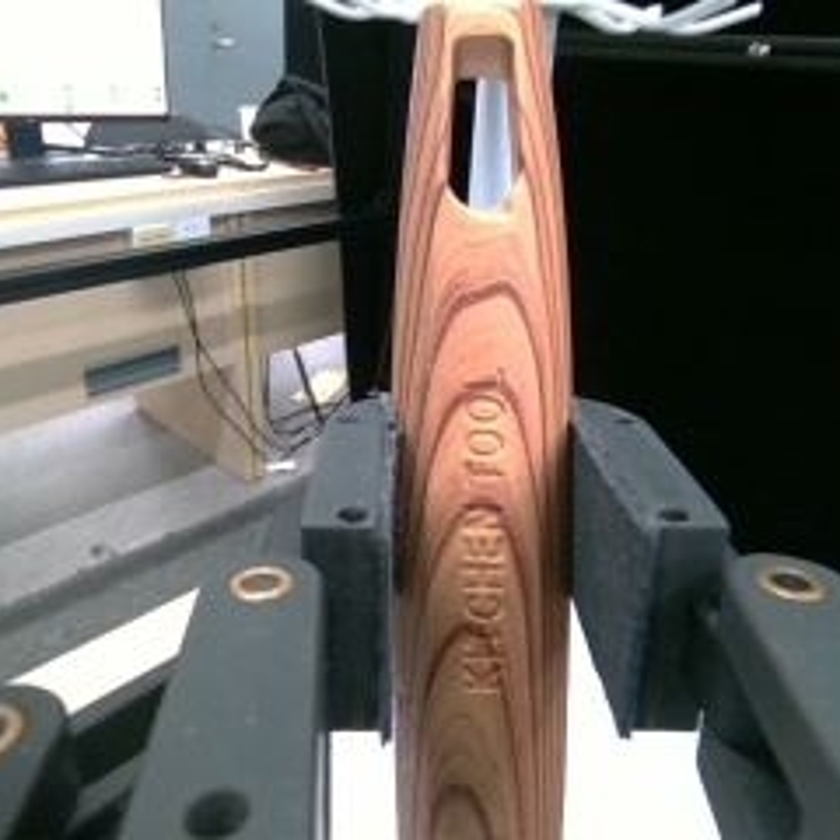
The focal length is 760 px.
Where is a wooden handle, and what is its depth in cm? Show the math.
Position in the image: (484, 386)
Opposite edges: (404, 420), (565, 420)
Apparent size = 565 - 404 = 161 px
True size: about 2.0 cm
Depth = focal length * true size / apparent size = 760 * 2.0 / 161 = 9.4 cm
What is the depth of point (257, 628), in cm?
6.3
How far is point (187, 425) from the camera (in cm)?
199.8
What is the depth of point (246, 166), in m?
1.684
